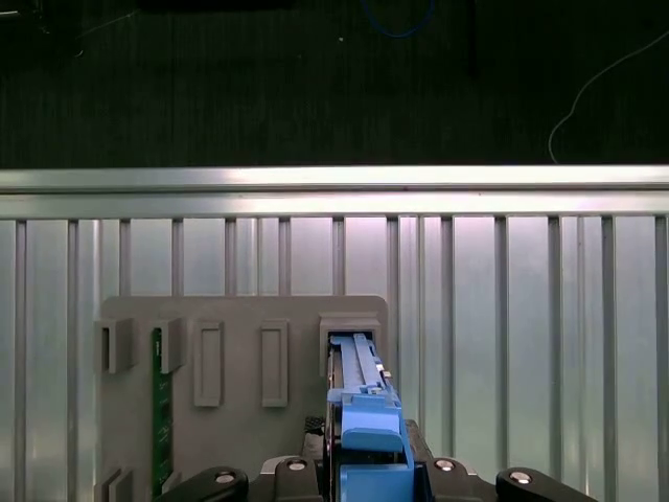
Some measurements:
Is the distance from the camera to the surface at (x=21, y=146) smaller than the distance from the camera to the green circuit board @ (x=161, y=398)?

No.

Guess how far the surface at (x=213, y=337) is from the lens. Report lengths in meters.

0.287 m.

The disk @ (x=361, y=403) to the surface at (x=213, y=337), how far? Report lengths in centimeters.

18.2 cm.

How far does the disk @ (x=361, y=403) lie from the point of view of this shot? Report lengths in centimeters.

13.1 cm.

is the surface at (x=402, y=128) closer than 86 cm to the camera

No.

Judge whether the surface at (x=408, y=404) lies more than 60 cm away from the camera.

No.

